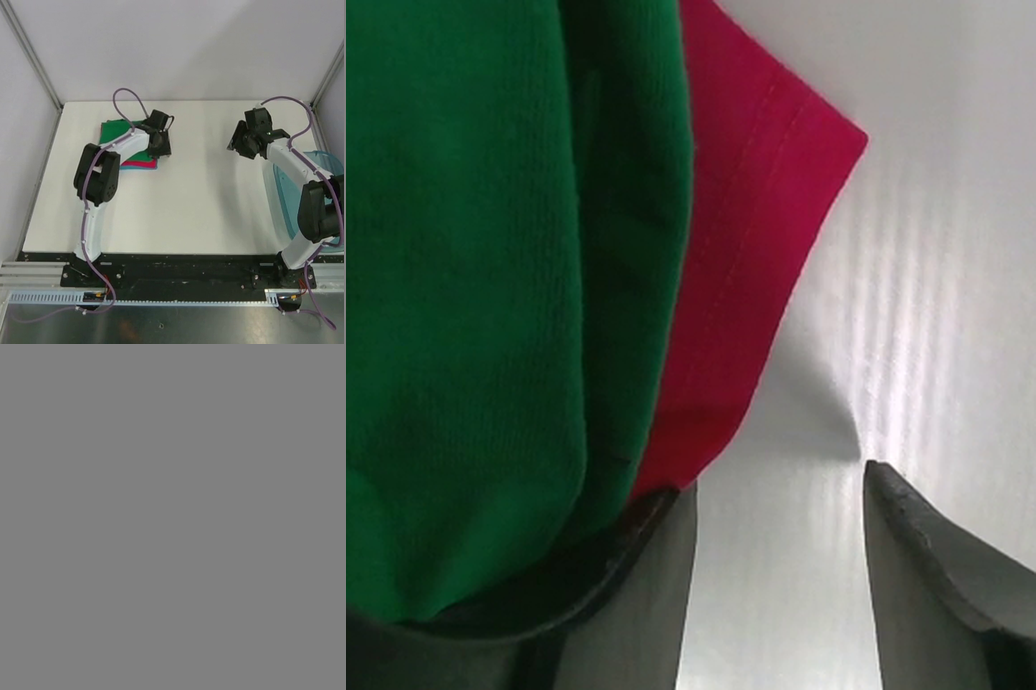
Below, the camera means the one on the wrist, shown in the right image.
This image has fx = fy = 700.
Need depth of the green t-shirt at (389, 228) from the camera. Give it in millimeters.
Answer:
110
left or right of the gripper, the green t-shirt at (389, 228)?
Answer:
left
